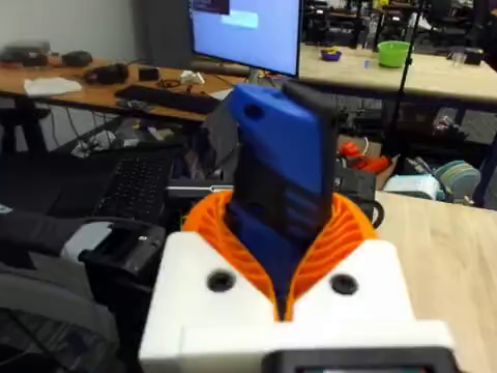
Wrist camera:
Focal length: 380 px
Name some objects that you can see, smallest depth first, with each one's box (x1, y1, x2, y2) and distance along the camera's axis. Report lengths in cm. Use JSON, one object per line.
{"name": "black keyboard", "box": [92, 154, 172, 223], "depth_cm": 84.3}
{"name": "computer monitor", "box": [189, 0, 301, 76], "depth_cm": 158.9}
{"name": "black keyboard", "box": [115, 85, 221, 114], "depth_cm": 173.4}
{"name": "white paper", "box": [24, 77, 82, 96], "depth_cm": 179.1}
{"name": "green bowl", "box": [378, 40, 410, 67], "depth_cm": 280.7}
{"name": "black office chair", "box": [426, 0, 471, 46], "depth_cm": 649.7}

